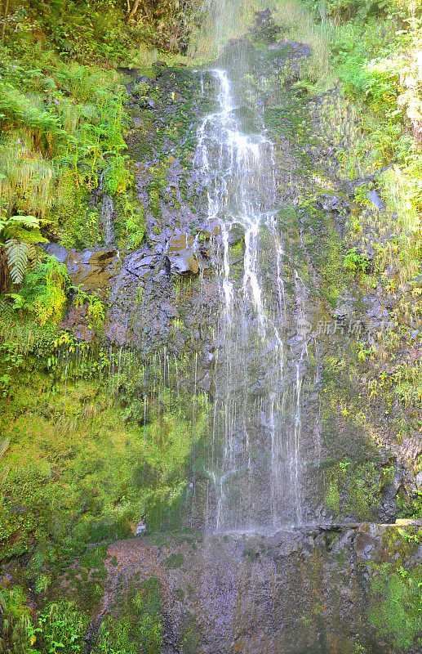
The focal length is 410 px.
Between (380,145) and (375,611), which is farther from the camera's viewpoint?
(380,145)

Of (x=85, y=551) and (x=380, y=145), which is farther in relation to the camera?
(x=380, y=145)

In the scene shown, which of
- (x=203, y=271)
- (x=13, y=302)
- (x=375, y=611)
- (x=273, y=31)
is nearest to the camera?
(x=375, y=611)

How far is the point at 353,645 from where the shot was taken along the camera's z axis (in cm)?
530

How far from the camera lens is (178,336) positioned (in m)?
7.68

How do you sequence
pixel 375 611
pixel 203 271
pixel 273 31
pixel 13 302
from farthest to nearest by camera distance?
pixel 273 31 > pixel 203 271 > pixel 13 302 > pixel 375 611

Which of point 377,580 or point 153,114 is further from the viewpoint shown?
point 153,114

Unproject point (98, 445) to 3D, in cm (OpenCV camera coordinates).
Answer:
(-193, 202, 701)

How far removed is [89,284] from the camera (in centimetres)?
747

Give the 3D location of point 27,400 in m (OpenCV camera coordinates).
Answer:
(-3.03, 1.22, 6.76)

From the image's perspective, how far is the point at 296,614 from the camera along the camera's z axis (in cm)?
555

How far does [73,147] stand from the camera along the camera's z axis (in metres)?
8.16

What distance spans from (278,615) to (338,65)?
1309 centimetres

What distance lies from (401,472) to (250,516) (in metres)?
2.69

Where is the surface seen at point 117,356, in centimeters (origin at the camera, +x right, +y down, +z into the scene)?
(-168, 52, 733)

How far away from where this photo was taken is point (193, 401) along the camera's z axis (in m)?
7.43

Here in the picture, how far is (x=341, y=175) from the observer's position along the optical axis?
31.9ft

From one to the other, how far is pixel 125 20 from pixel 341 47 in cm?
631

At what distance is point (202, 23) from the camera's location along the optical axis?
13.9 m

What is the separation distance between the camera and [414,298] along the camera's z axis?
8062mm

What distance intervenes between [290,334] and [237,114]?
671 cm

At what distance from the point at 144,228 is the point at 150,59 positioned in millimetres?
6810

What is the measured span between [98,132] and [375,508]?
353 inches
